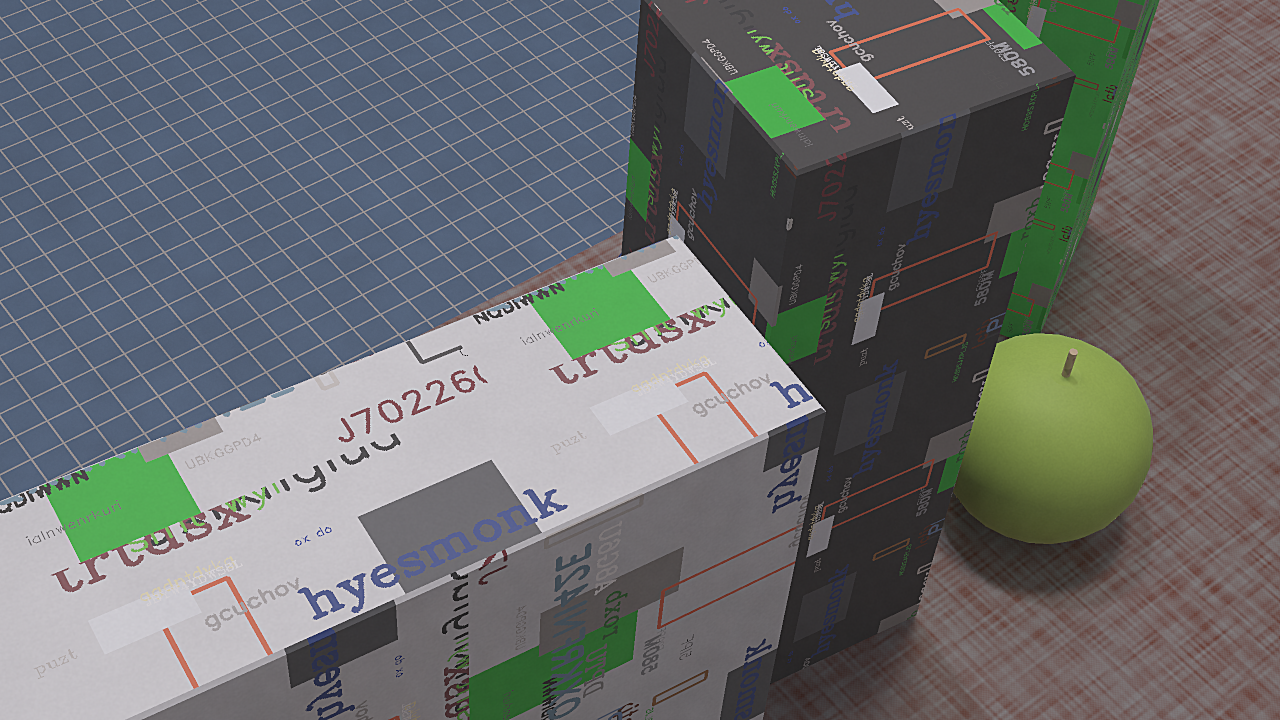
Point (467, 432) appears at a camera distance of 36.5 centimetres.
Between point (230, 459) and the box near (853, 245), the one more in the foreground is point (230, 459).
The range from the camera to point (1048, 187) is 61.5 centimetres.
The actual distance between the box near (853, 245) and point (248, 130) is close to 131.2 centimetres.
